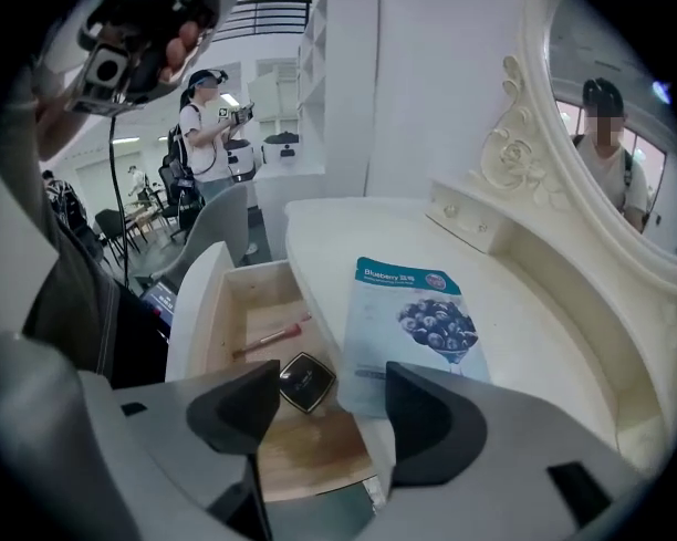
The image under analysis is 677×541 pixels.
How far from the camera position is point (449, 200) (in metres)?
0.278

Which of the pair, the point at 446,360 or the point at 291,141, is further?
the point at 291,141

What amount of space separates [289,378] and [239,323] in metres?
0.141

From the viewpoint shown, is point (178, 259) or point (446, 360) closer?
point (446, 360)

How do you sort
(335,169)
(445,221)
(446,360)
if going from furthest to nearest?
(335,169) → (445,221) → (446,360)

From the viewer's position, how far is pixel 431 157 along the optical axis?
1.503ft

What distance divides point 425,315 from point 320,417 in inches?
7.41

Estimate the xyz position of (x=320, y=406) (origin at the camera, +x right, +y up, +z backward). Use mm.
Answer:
(-24, -184, -186)

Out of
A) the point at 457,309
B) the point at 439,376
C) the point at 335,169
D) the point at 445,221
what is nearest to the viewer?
the point at 439,376

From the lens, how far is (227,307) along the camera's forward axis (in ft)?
0.807

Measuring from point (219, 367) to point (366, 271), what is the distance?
0.729 ft

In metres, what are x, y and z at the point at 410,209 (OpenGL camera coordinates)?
(0.179, 0.152, -0.387)

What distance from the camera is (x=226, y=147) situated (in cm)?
134.2

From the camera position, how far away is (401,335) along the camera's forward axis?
0.124 m

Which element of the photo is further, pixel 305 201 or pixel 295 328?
pixel 305 201

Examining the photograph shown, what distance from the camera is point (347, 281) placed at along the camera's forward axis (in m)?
0.172

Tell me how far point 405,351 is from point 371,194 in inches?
36.19

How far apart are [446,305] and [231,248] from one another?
581mm

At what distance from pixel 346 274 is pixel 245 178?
2.027 meters

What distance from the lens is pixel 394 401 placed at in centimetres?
7.1

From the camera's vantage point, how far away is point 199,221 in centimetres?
34.9

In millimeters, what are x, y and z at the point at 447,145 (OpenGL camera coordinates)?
(326, 377, -389)

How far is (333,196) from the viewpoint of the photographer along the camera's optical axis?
899 mm
